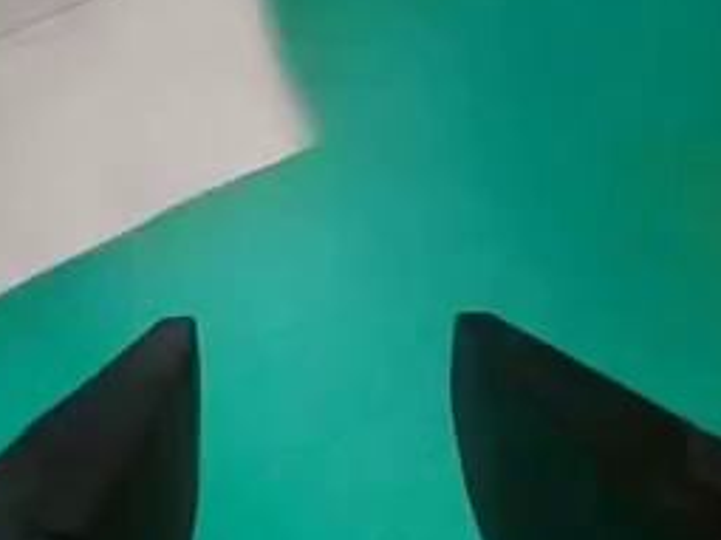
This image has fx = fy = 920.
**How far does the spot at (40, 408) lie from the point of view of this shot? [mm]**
Around 203 mm.

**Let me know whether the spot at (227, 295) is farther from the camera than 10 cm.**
Yes

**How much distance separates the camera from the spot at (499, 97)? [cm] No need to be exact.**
Close to 23 cm.

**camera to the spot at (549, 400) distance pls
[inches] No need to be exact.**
It's 3 in away.

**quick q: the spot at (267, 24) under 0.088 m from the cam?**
No

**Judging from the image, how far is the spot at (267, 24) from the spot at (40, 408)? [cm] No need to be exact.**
It's about 10 cm.

